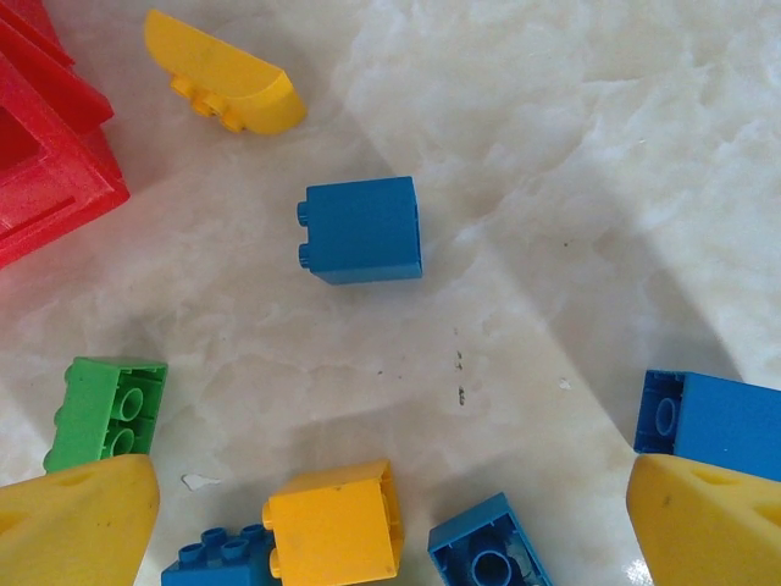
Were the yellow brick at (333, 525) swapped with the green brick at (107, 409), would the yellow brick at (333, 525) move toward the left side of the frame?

Yes

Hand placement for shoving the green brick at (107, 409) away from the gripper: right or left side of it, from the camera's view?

Right

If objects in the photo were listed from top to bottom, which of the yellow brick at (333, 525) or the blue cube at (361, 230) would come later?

The yellow brick

